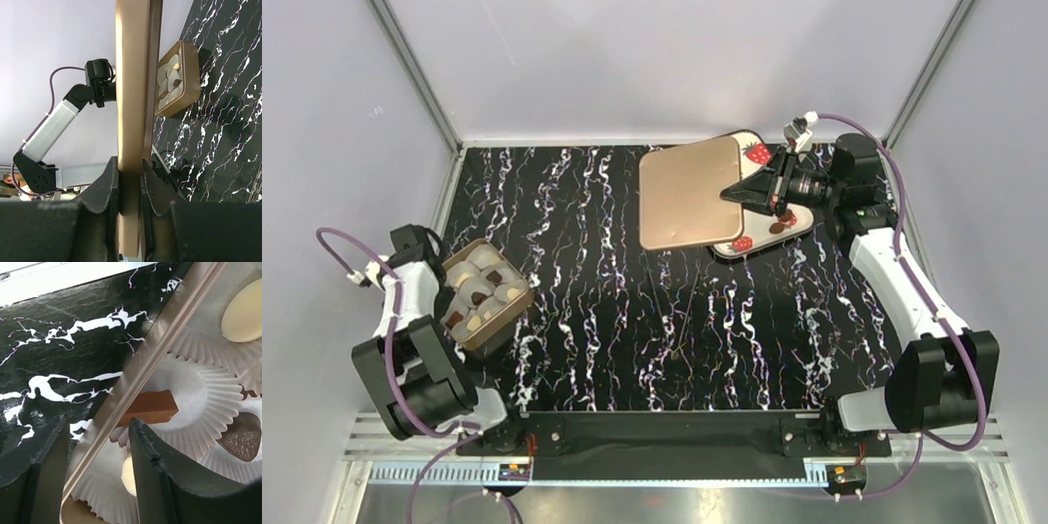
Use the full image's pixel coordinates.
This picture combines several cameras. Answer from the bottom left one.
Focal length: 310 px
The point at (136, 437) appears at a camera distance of 132 millimeters.
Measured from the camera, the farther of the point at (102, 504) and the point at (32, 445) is the point at (102, 504).
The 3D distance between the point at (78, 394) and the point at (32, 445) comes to 105 millimeters.
